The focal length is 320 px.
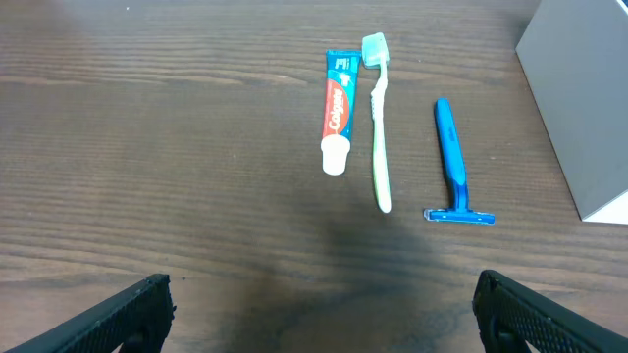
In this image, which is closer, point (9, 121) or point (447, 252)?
point (447, 252)

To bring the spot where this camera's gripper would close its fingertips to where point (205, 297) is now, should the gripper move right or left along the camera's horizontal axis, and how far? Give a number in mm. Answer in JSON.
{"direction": "left", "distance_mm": 67}

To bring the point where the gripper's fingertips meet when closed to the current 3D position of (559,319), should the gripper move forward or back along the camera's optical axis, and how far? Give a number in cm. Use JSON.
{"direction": "back", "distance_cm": 3.3}

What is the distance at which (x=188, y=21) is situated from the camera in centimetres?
36.6

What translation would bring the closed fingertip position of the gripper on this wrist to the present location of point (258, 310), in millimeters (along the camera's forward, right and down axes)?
(93, -33, 46)

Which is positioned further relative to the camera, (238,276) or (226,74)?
(226,74)

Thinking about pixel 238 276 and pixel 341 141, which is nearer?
pixel 238 276

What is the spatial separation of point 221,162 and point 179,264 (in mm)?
83

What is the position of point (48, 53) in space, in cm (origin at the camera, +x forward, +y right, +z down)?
(34.2, -29.1, -13.4)

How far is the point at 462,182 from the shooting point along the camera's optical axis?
212 millimetres

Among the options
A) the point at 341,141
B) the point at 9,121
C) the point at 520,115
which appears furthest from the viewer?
the point at 9,121

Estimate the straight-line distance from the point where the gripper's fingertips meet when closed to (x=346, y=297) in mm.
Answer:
105

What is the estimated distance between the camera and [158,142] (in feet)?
0.867

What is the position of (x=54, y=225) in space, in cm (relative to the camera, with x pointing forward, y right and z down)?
(22.5, -18.8, 3.4)

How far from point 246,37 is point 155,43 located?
0.100 m

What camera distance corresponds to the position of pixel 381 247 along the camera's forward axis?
207 mm

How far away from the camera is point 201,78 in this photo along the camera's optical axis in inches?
12.09

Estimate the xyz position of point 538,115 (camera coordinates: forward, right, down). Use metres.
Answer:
(0.264, 0.185, -0.052)

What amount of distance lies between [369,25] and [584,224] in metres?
0.269

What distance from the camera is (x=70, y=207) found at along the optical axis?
0.763 ft

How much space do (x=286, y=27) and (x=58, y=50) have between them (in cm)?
25.0

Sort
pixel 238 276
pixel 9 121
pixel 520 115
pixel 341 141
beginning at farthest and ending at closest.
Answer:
pixel 9 121 > pixel 520 115 > pixel 341 141 > pixel 238 276

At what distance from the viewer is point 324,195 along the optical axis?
0.230 meters

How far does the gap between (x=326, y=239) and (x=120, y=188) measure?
16.2 cm

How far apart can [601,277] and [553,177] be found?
72mm

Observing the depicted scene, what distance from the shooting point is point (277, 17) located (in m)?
0.363

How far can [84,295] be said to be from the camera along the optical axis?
0.646ft
